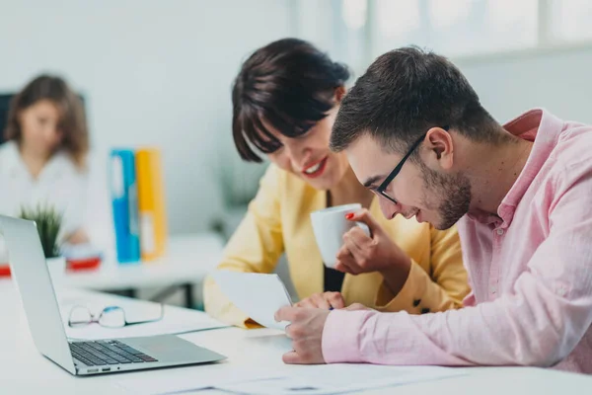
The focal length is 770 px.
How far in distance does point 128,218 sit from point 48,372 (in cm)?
168

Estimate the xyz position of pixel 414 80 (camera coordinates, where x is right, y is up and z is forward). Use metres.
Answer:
(0.20, 0.19, 1.29)

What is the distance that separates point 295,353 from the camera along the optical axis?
4.27ft

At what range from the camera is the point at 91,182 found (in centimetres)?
360

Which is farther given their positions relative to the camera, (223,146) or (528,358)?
(223,146)

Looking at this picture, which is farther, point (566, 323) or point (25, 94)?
point (25, 94)

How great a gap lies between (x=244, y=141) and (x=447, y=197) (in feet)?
2.27

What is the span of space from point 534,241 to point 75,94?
9.65 feet

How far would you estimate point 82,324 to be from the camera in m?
1.74

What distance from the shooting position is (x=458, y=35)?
3.52 metres

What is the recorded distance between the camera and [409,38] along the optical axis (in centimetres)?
380

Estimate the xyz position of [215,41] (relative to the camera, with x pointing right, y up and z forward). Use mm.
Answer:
(-447, 864, 4309)

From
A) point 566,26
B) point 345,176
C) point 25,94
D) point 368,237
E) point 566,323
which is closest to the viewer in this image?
point 566,323

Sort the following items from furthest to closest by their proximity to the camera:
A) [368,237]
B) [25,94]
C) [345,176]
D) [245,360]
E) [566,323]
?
[25,94]
[345,176]
[368,237]
[245,360]
[566,323]

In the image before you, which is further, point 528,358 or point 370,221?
point 370,221

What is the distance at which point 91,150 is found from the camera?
3764 mm

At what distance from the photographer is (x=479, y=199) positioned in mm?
1374

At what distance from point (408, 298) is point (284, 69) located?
1.97ft

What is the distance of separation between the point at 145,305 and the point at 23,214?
2.48 ft

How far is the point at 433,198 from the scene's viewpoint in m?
1.33

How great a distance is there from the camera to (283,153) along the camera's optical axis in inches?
73.1

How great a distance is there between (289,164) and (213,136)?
98.2 inches

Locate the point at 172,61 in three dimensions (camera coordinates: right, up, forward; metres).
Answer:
(-0.67, 0.74, 4.21)
